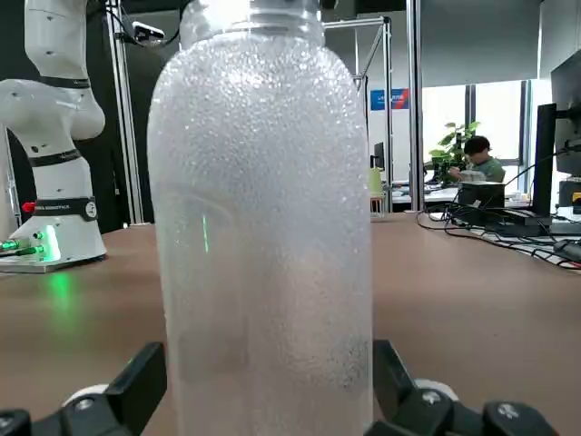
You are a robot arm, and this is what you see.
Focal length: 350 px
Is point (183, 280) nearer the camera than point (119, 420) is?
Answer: no
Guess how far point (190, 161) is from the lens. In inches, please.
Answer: 5
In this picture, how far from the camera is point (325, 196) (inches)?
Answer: 5
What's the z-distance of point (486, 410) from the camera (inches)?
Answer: 4
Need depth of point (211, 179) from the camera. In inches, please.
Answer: 5
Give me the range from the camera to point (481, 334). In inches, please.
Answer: 15
